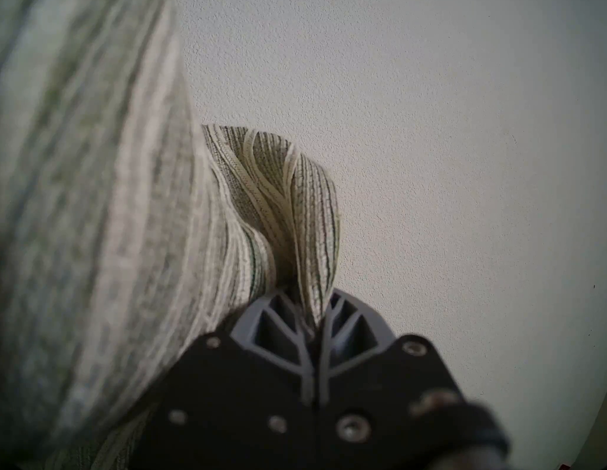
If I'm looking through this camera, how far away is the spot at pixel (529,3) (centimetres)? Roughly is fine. Estimated at 50 centimetres.
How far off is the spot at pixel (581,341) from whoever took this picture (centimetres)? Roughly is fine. I'd estimate 81 centimetres.
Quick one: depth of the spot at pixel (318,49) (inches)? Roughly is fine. About 14 inches.
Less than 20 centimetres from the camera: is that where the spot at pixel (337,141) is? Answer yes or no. no
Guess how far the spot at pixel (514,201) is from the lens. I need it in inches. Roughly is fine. It's about 21 inches away.
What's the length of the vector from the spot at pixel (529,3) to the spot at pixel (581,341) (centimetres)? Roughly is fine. About 107 centimetres.
